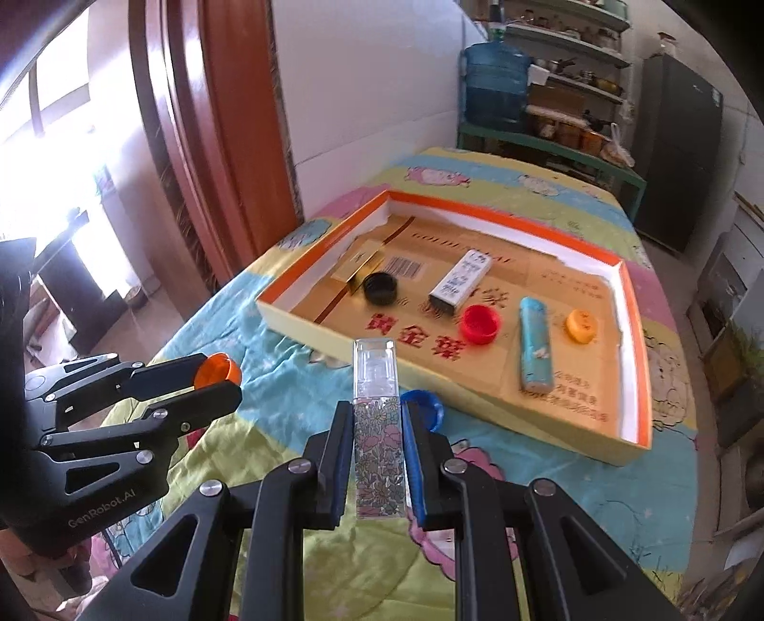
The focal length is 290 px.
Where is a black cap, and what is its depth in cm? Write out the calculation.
Location: (381, 287)
Opposite edges: (362, 291), (398, 287)
Size in pixels = sqrt((398 - 362)^2 + (291 - 287)^2) = 36 px
True size: about 3.0 cm
Distance = focal length * true size / size in pixels = 290 * 3.0 / 36 = 24.2 cm
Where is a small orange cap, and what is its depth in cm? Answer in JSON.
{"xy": [581, 326], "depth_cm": 20.1}
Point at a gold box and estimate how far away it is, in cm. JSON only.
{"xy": [358, 265], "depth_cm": 25.0}
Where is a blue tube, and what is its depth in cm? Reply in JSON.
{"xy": [535, 344], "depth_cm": 19.4}
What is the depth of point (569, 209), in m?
0.392
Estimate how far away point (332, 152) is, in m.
0.367
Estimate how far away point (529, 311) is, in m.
0.214
